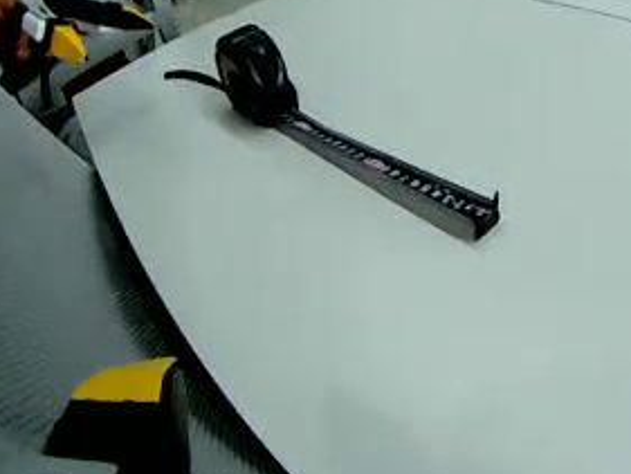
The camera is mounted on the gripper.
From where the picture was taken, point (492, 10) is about 53.8 cm away.
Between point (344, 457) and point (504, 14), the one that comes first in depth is point (344, 457).
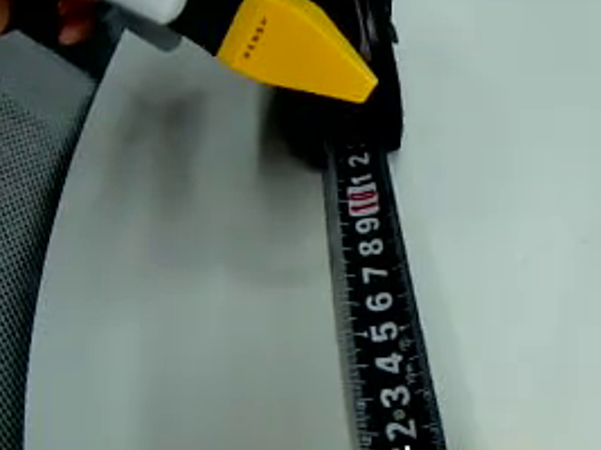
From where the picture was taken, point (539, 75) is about 19.2 cm away.
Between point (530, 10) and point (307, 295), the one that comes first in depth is point (307, 295).
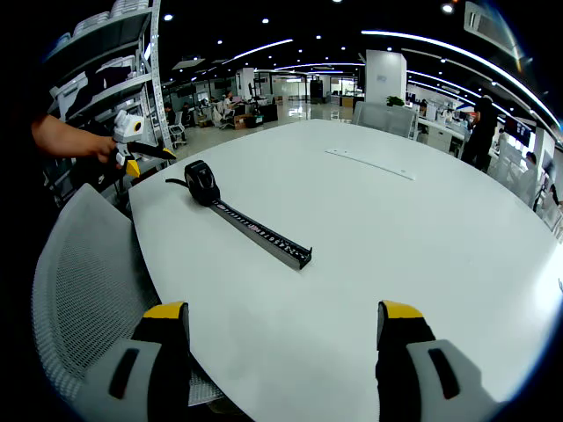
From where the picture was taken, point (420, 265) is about 21.9 cm away.
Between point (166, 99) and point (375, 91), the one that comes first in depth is point (375, 91).
